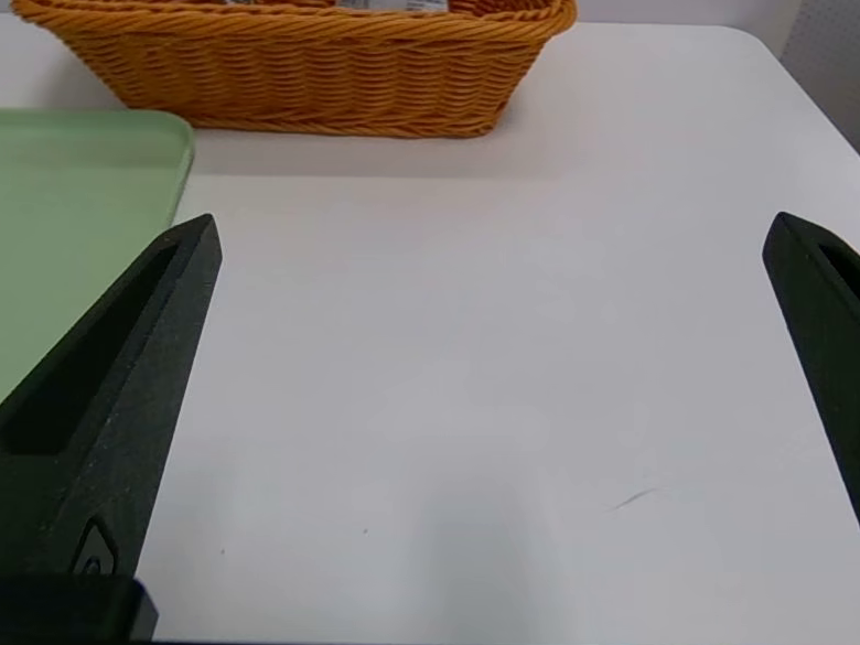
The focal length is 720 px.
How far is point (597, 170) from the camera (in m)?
0.42
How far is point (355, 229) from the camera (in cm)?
37.3
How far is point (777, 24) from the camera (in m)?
0.59
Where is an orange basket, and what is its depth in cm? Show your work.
Location: (287, 63)
Endpoints: (12, 2), (568, 27)
Apparent size = sqrt((568 - 12)**2 + (27 - 2)**2) = 557 px
Physical size ~ 27.6 cm
Distance from the camera = focal length * physical size / apparent size = 720 * 27.6 / 557 = 35.7 cm
